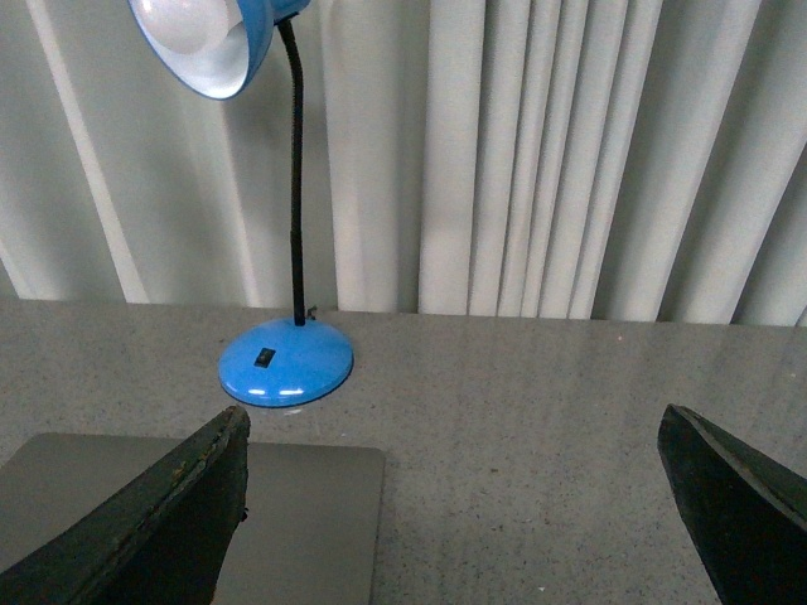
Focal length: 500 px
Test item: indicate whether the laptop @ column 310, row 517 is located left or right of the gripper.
left
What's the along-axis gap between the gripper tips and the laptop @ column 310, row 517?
about 16.5 centimeters
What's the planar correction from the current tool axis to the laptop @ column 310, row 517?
7.7 centimeters to the left, 24.7 centimeters down
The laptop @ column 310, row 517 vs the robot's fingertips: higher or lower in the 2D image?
lower
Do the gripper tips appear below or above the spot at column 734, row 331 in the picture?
below
